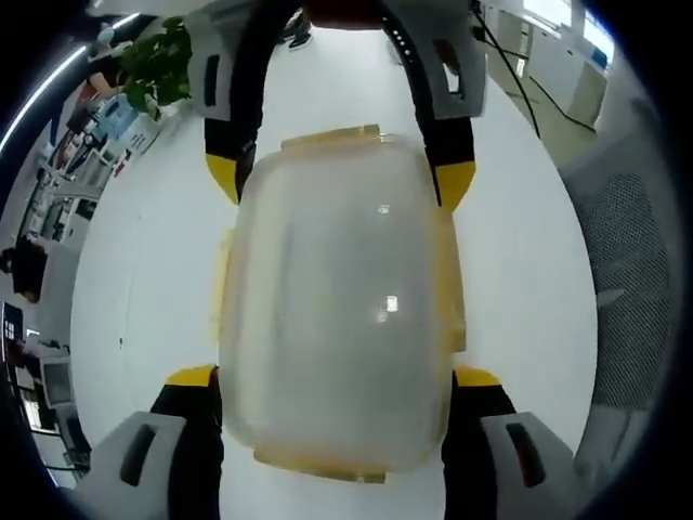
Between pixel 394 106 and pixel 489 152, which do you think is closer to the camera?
pixel 489 152

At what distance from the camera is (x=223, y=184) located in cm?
12.2

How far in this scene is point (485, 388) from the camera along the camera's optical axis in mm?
71

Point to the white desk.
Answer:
(141, 293)

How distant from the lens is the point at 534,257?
13.8cm

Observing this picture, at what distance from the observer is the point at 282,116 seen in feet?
0.84

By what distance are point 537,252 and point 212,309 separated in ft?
0.95

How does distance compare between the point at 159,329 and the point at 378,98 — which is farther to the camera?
the point at 378,98

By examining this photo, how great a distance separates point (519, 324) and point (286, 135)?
0.30 meters

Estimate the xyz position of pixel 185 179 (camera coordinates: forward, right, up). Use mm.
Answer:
(266, -232, 123)

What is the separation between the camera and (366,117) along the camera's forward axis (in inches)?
8.66

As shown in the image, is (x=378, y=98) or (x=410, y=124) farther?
(x=378, y=98)

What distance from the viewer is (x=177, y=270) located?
0.21 metres

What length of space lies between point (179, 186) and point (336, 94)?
26.1 centimetres

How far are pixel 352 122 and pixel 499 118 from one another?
0.18m

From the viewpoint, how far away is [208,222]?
0.723 ft

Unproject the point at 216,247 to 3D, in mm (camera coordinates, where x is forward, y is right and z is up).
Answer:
(206, -127, 15)

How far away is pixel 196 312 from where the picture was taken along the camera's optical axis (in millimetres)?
188
